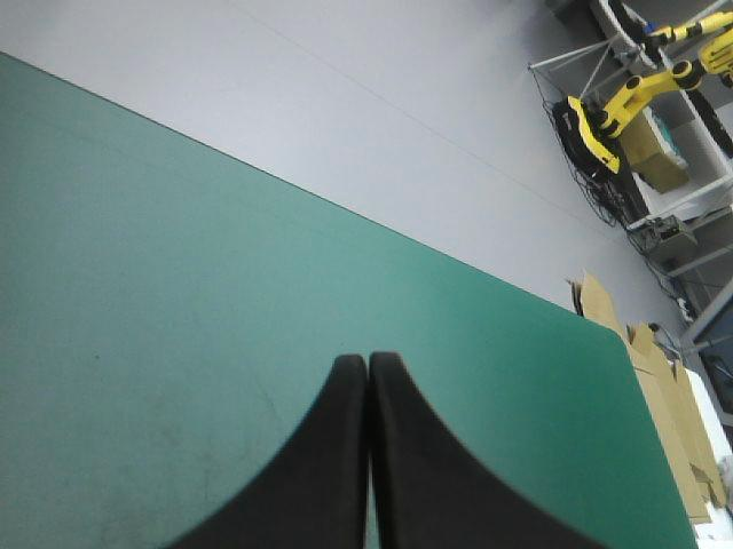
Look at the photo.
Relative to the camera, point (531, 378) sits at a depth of 78.6 centimetres.
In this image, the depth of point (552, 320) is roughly 92.4 centimetres.
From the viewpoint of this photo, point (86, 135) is 48.0 centimetres away.
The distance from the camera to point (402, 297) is 67.2 centimetres.
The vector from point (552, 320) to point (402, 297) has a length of 36.7 centimetres.
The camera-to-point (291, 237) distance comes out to 59.2 centimetres.
